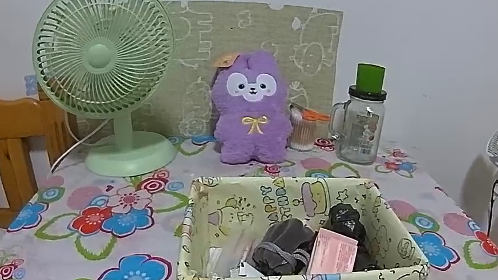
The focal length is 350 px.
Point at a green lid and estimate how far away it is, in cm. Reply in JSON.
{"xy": [371, 75], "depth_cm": 59.1}
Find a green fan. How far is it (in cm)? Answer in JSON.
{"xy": [105, 37], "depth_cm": 41.4}
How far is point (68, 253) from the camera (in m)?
0.38
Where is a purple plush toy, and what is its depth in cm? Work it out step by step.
Position in the image: (251, 90)
Endpoints: (218, 111), (287, 105)
Apparent size = √((287 − 218)² + (111 − 105)²) = 69 px
Actual size ≈ 12.6 cm
Distance = focal length × actual size ÷ apparent size = 350 × 12.6 ÷ 69 = 63.9 cm
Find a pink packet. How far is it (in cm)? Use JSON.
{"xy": [333, 250], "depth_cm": 30.3}
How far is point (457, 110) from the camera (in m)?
0.79
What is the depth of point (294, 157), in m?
0.67
